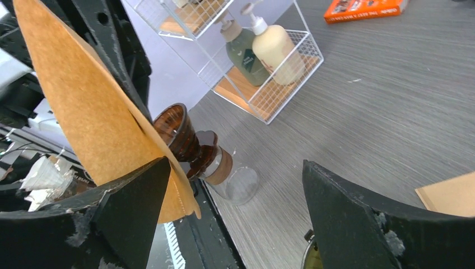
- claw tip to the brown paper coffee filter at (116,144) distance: 0.070 meters
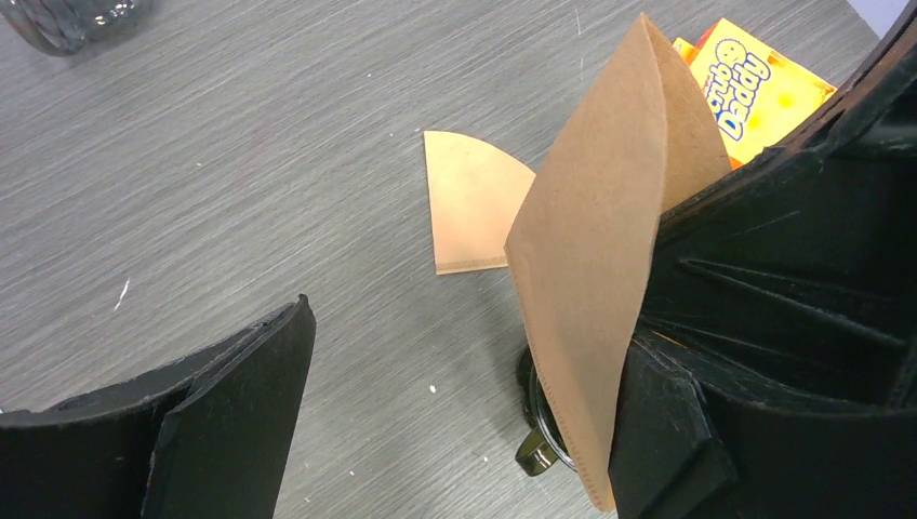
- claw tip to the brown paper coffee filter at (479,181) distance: 0.245 meters
